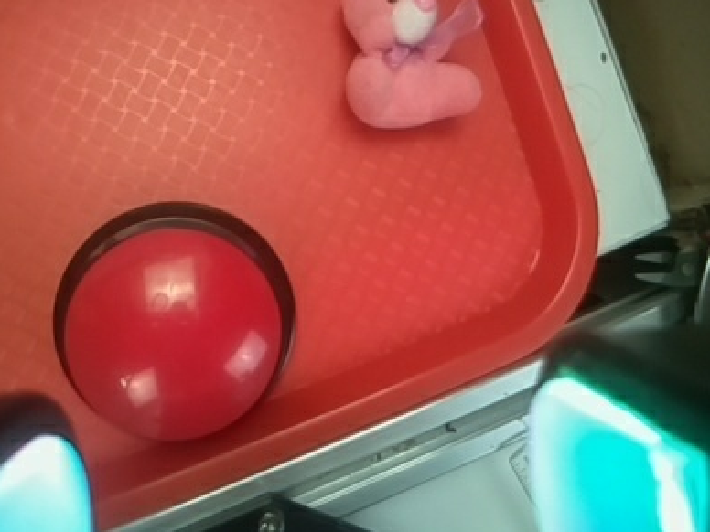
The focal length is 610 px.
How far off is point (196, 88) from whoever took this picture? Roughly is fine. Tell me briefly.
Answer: Depth: 9 inches.
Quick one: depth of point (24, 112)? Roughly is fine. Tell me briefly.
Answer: It's 8 inches away.
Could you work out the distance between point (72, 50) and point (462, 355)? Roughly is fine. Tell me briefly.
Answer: They're about 8 inches apart.
